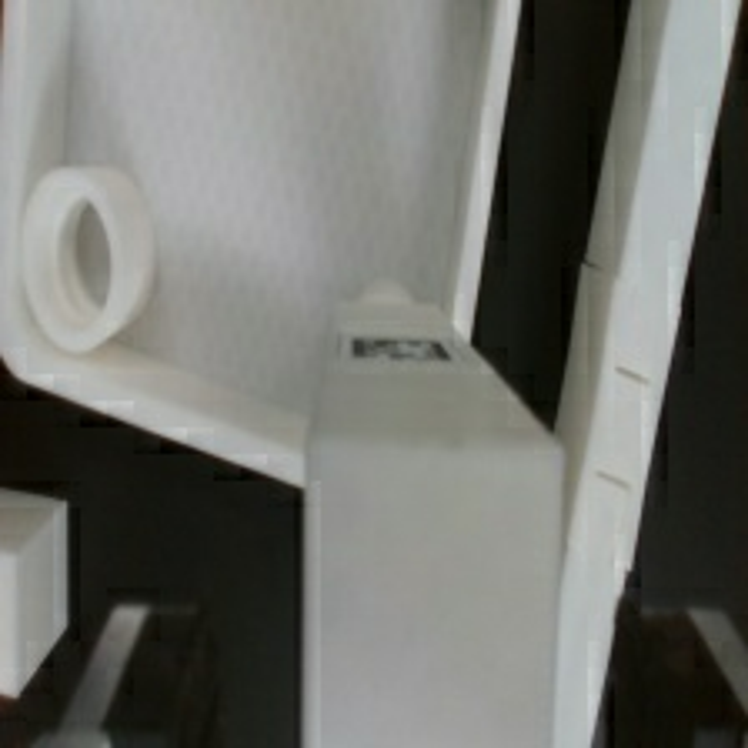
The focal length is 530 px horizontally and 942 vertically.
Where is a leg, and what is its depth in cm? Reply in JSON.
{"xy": [435, 535], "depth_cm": 6.4}
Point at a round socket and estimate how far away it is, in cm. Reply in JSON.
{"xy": [91, 262], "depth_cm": 19.1}
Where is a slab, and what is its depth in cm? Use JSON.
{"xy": [285, 151], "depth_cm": 18.9}
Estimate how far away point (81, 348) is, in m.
0.17
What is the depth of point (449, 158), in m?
0.19
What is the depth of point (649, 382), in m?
0.17
